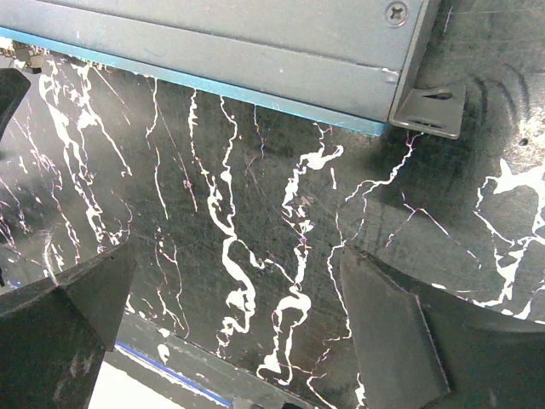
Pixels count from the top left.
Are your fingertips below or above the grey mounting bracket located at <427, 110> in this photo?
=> below
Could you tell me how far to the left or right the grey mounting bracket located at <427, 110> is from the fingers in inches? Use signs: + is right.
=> 2.6
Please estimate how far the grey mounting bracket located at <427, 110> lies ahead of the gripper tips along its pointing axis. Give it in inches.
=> 0.9
